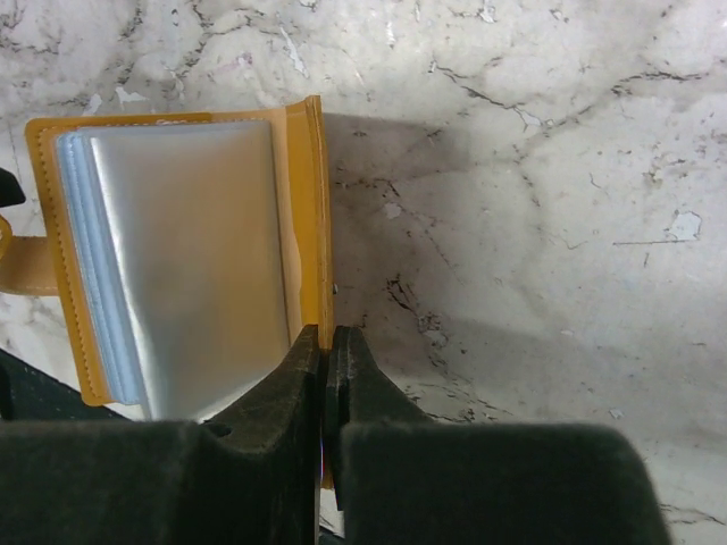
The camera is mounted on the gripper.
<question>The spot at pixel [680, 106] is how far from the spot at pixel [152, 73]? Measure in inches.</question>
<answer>Roughly 7.3in in a straight line.</answer>
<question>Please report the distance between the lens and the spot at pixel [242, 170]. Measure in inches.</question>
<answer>Roughly 5.5in.</answer>
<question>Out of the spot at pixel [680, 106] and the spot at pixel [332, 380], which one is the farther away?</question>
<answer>My answer is the spot at pixel [680, 106].</answer>
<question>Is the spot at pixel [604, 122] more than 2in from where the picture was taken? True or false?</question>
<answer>true</answer>
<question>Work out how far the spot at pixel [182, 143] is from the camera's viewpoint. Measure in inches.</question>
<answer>Roughly 5.1in.</answer>
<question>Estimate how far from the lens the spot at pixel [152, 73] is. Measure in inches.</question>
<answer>It's 7.8in away.</answer>
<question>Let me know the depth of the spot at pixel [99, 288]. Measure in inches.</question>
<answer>Looks like 5.1in.</answer>
